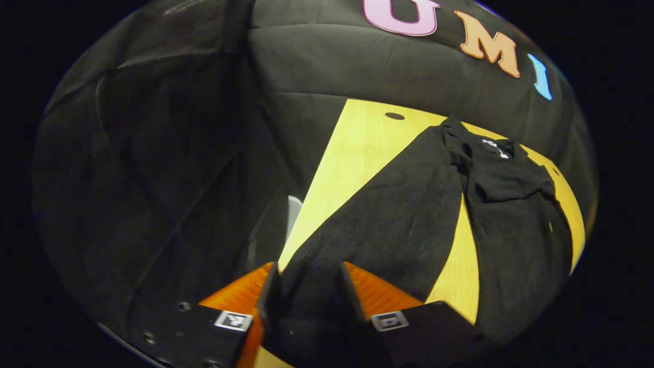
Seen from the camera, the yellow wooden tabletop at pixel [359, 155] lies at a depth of ten inches.
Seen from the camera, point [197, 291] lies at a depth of twelve inches.
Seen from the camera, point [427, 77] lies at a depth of twenty inches.
